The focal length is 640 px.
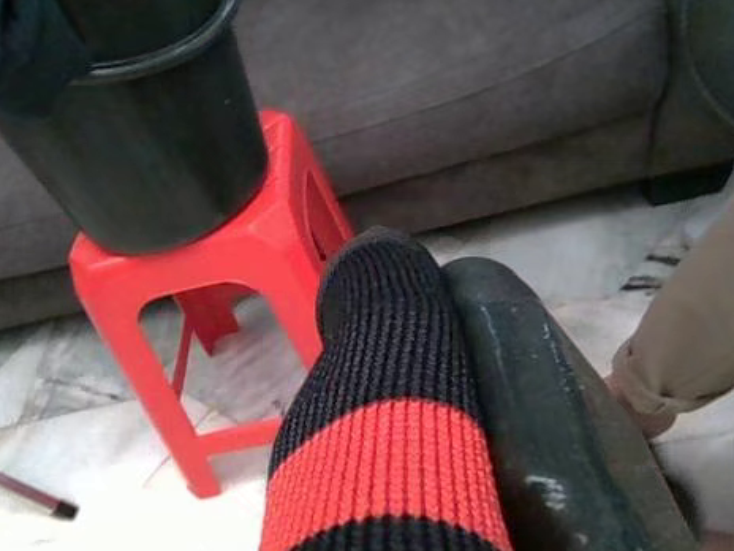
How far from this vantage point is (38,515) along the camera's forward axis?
0.993m

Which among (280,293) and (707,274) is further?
(280,293)

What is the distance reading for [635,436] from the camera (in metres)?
0.071

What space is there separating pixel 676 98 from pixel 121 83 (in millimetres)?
807

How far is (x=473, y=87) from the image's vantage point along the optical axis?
91.4cm

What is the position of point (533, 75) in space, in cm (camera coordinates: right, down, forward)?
(22.9, -27.4, 90.8)

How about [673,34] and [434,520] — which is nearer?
[434,520]

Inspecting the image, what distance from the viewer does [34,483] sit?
1.043m

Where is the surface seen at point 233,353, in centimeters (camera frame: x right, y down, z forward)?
(-24.0, 14.1, 114.5)

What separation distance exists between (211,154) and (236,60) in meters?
0.094

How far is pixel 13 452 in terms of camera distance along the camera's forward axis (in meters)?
1.110

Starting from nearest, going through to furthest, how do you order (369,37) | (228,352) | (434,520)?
(434,520) < (369,37) < (228,352)

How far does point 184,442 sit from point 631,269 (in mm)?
752

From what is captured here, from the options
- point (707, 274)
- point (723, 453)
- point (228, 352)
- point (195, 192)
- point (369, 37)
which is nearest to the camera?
point (707, 274)

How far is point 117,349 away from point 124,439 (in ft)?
1.219

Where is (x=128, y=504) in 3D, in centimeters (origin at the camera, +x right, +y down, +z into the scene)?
(-36.9, 35.5, 96.7)

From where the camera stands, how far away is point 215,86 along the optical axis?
597 mm

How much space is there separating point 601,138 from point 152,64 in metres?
0.734

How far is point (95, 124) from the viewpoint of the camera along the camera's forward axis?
1.782ft

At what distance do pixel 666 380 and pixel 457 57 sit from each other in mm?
528

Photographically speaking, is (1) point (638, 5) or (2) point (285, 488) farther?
(1) point (638, 5)

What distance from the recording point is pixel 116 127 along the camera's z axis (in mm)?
550

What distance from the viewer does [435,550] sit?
0.206 feet
